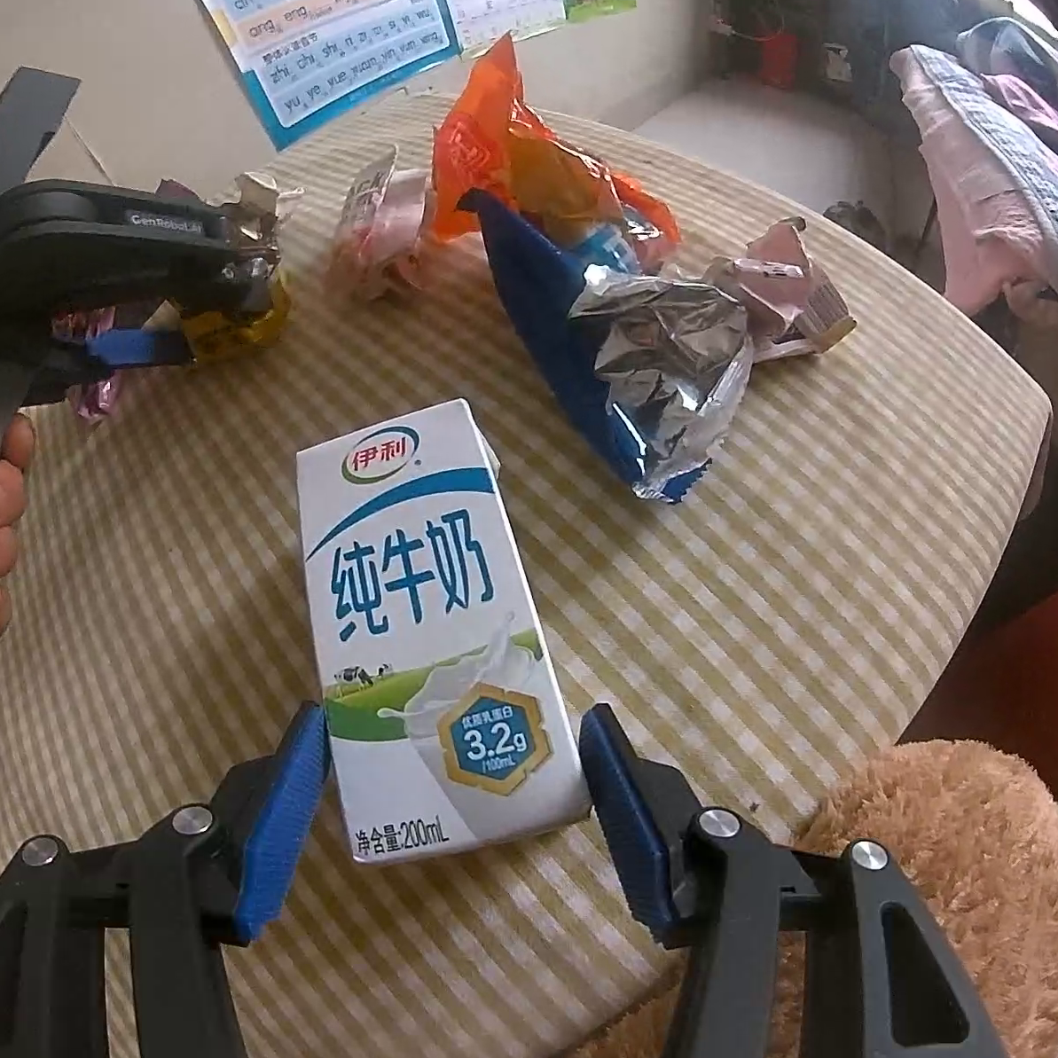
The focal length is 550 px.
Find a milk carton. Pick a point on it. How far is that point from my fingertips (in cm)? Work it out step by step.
Where the fingertips would meet: at (458, 734), depth: about 12.9 cm
Milk carton: at (427, 624), depth: about 11.9 cm
Forward = object depth - fingertip depth = 11.9 - 12.9 = -1.0 cm
Right of the fingertips: about -0.7 cm
Down from the fingertips: about -2.8 cm
Total distance = sqrt(forward^2 + right^2 + down^2) = sqrt((-1.0)^2 + (-0.7)^2 + (-2.8)^2) = 3.1 cm
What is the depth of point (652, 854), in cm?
7.2
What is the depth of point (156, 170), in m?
0.39
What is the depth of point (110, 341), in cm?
18.7
